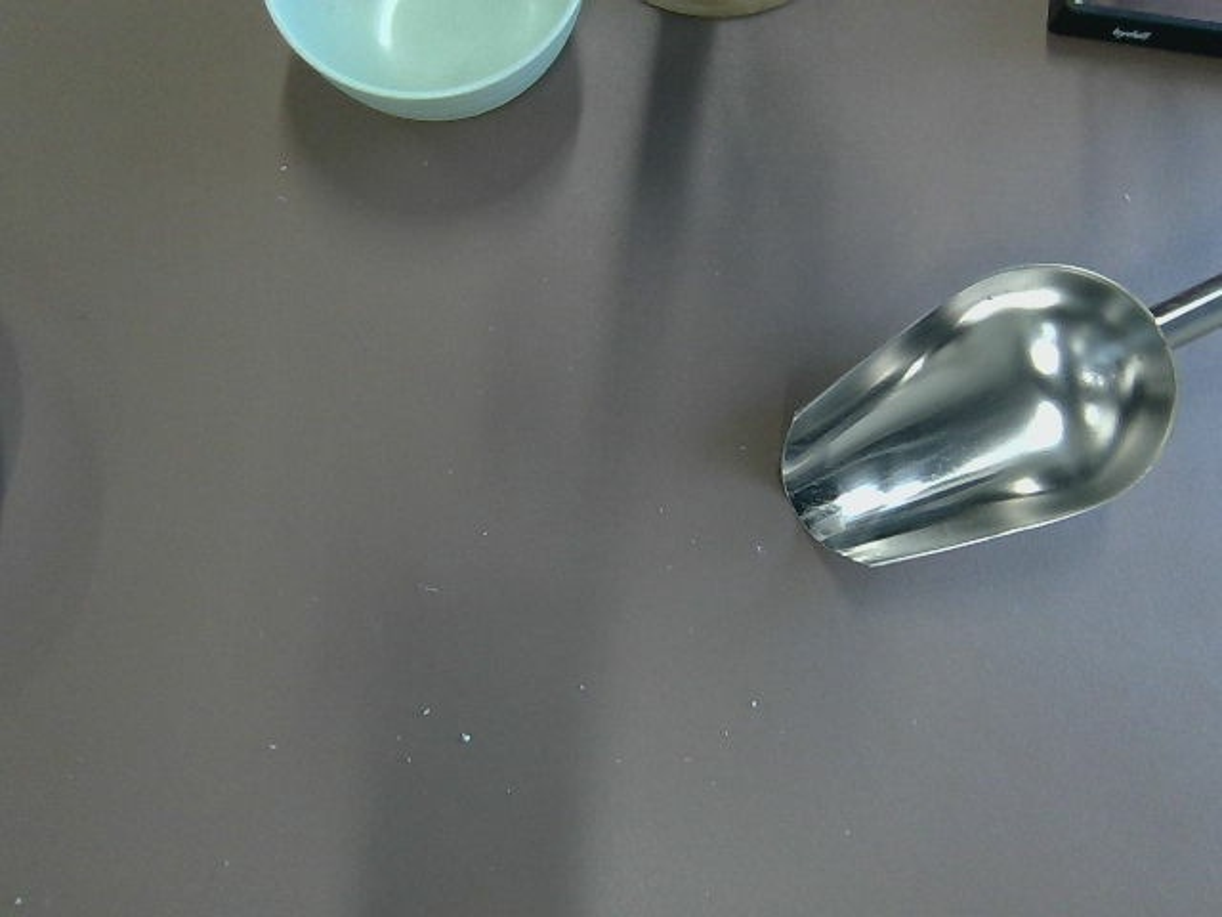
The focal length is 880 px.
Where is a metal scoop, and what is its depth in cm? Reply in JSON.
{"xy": [982, 415], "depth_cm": 34.4}
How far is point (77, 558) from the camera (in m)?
0.372
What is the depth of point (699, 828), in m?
0.351
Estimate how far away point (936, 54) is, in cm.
39.5
